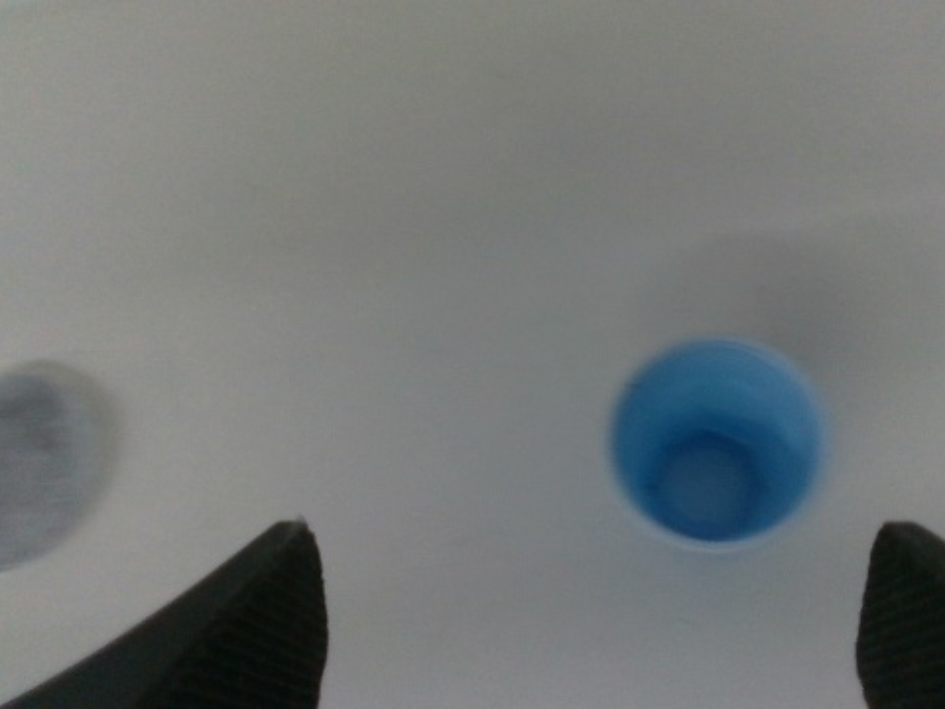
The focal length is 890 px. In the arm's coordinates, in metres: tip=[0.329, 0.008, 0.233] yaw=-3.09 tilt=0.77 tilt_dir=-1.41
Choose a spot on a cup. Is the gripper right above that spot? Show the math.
Cup: at (719, 444)
Where the gripper would land: (625, 696)
Offset right in the picture ~ 0.040 m
Offset up in the picture ~ 0.093 m
Picture right, in the arm's axes = (cos(yaw), sin(yaw)) = (cos(-3.09), sin(-3.09)) = (-0.999, -0.052)
Picture up, in the arm's axes = (-sin(yaw), cos(yaw)) = (0.052, -0.999)
Move = offset right * picture right + offset up * picture up = 0.040 * (-0.999, -0.052) + 0.093 * (0.052, -0.999) = (-0.035, -0.095) m
Goal = tip + move = (0.329, 0.008) + (-0.035, -0.095) = (0.294, -0.087) m
Length of the move = sqrt((-0.035)**2 + (-0.095)**2) = 0.101 m
Lined up (within 0.02 m)? 0.101 >= 0.02, so no
